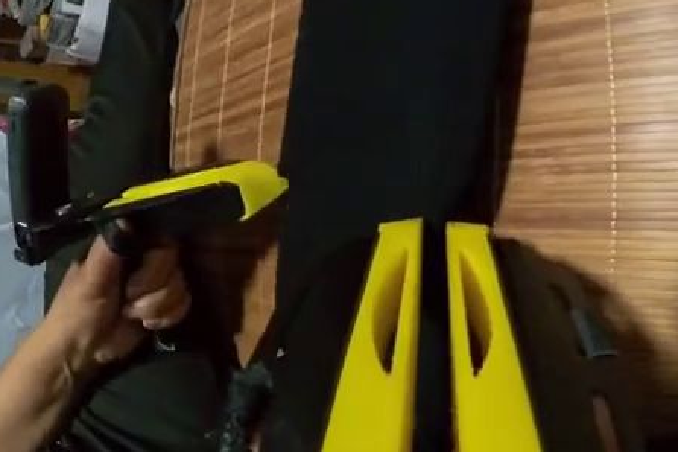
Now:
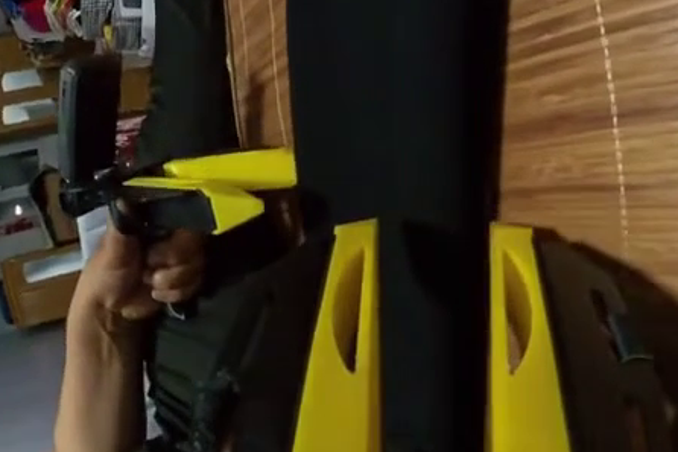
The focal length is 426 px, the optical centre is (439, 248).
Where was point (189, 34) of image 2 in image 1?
[141, 55]
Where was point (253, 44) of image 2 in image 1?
[201, 88]
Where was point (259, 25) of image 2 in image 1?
[209, 73]
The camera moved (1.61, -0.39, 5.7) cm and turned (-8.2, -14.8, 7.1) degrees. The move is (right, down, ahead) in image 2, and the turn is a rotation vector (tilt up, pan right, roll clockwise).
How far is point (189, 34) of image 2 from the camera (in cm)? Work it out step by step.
Same point in image 1: (141, 55)
Lens distortion: too large to triangulate
Depth by eye ≈ 51.4 cm
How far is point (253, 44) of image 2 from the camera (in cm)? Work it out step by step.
Same point in image 1: (201, 88)
Lens distortion: too large to triangulate
Depth by eye ≈ 38.7 cm
